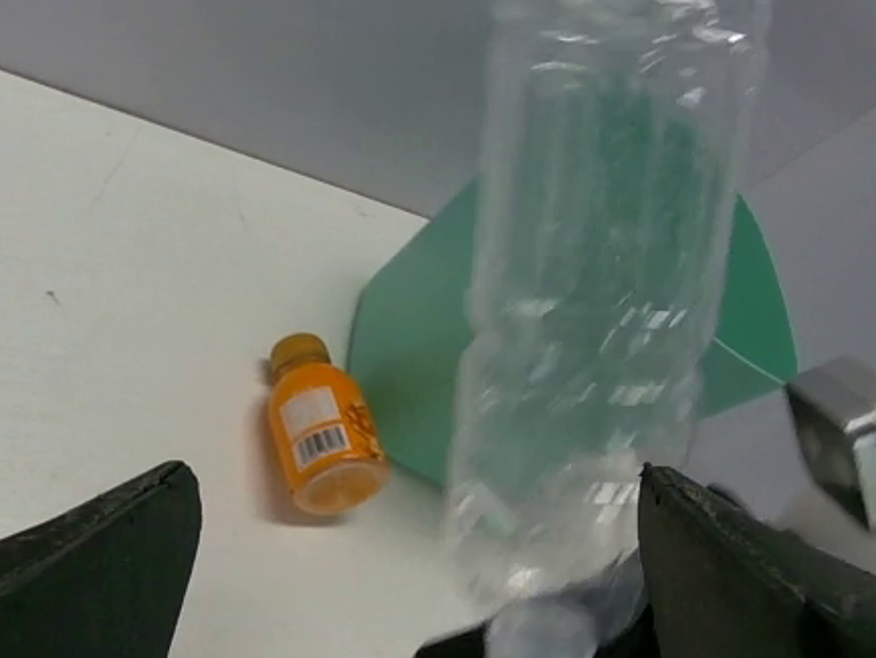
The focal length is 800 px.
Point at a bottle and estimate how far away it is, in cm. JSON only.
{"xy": [321, 424], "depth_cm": 48.4}
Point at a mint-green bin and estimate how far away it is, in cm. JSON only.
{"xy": [410, 334], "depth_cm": 54.7}
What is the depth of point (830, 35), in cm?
67.5
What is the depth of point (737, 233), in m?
0.60
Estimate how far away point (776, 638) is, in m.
0.09
